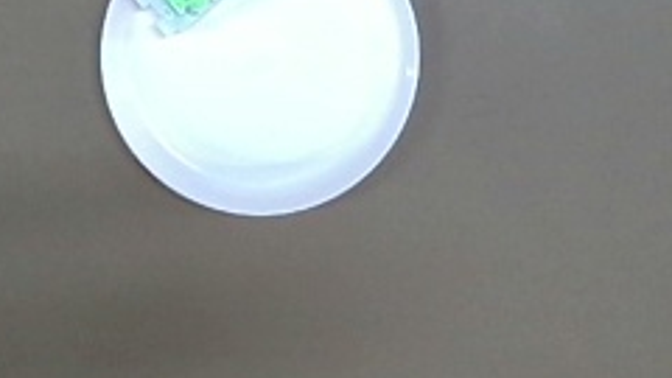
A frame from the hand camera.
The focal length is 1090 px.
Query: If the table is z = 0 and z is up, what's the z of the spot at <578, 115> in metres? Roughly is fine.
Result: 0.00
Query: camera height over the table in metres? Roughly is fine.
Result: 0.65
